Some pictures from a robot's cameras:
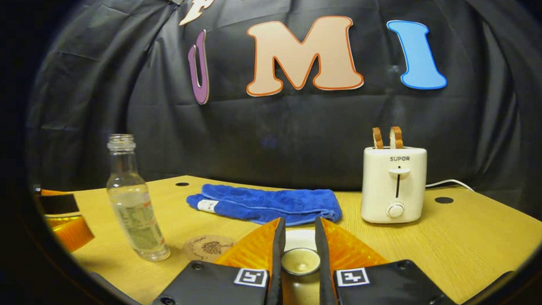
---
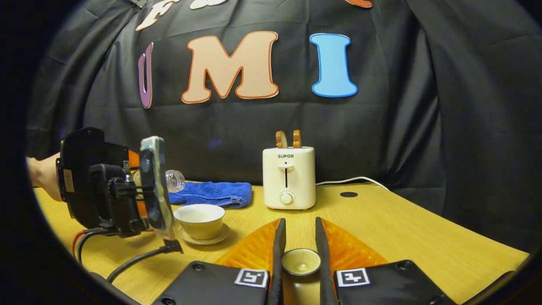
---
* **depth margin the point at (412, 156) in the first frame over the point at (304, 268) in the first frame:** 16.8 centimetres
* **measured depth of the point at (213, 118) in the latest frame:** 66.7 centimetres
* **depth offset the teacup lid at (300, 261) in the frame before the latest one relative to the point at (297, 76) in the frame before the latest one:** -43.3 centimetres
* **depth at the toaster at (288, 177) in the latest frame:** 43.1 centimetres
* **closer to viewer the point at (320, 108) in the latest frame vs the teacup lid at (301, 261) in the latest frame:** the teacup lid at (301, 261) in the latest frame
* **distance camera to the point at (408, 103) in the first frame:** 41.8 centimetres
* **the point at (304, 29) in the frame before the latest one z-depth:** 49.6 centimetres
